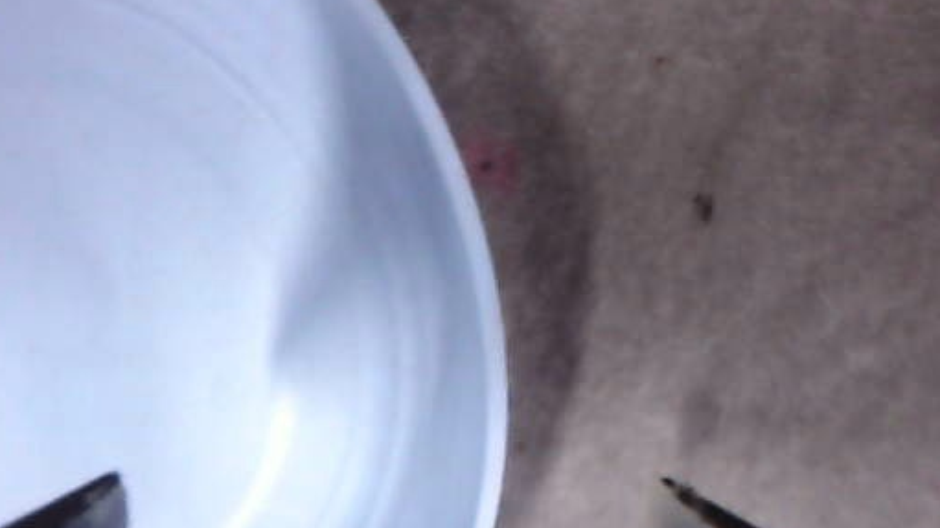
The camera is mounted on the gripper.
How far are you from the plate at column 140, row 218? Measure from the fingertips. 0.080 m
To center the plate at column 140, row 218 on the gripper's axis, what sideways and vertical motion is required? left: 0.052 m and up: 0.034 m
